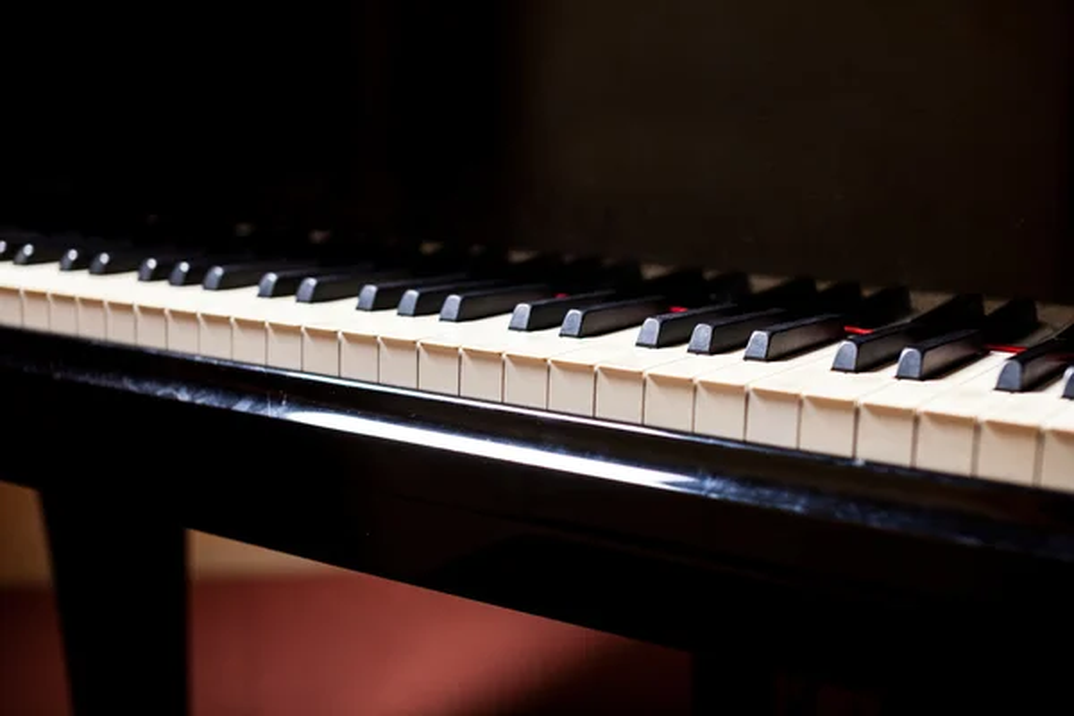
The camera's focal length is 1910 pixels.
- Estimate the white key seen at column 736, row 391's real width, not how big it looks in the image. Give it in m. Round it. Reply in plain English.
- Looks like 0.03 metres.
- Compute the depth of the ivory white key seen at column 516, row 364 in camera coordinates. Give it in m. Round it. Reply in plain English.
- It's roughly 0.72 metres from the lens.
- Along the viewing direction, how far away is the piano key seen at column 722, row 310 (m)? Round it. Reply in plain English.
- The depth is 0.80 metres.
